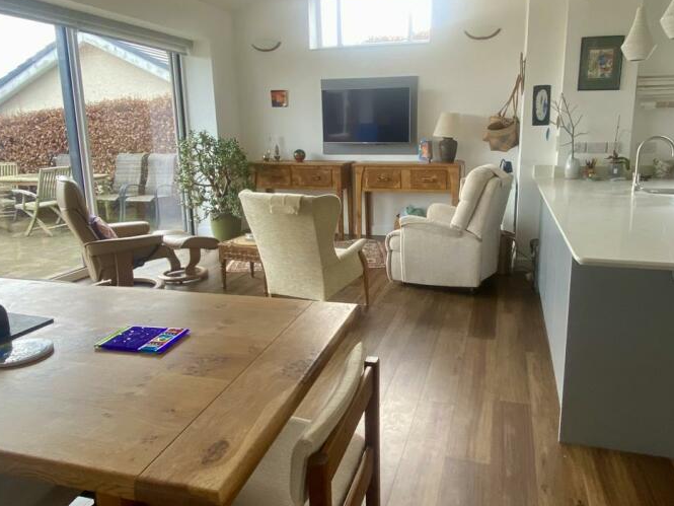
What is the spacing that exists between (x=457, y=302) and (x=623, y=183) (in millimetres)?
1516

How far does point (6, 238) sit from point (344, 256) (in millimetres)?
2551

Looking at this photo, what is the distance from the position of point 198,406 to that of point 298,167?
451 cm

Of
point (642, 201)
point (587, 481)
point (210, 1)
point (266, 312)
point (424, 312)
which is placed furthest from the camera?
point (210, 1)

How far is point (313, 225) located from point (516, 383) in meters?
1.36

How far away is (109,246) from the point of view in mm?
3167

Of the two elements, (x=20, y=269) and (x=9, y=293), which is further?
(x=20, y=269)

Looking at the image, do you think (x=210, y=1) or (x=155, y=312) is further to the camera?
(x=210, y=1)

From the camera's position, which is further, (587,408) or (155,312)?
(587,408)

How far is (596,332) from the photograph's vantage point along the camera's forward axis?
5.83 ft

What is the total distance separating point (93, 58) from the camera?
164 inches

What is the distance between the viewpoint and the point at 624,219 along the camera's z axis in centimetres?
216

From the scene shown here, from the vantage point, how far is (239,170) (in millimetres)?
5331

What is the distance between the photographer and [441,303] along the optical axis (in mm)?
3534

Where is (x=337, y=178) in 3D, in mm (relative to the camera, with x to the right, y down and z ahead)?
(11, -797, 5236)

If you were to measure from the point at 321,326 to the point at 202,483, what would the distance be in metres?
0.61

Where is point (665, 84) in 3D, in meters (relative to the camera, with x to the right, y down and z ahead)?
(2.77, -1.42, 3.95)

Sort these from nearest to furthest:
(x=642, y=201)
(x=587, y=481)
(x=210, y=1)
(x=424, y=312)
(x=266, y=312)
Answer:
(x=266, y=312) → (x=587, y=481) → (x=642, y=201) → (x=424, y=312) → (x=210, y=1)

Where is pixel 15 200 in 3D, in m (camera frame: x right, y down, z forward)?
(-2.36, -0.40, 3.74)

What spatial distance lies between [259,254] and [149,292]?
161cm

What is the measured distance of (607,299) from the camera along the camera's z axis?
174 centimetres

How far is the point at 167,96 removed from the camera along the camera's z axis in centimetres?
525

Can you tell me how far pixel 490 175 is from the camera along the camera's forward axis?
11.1ft
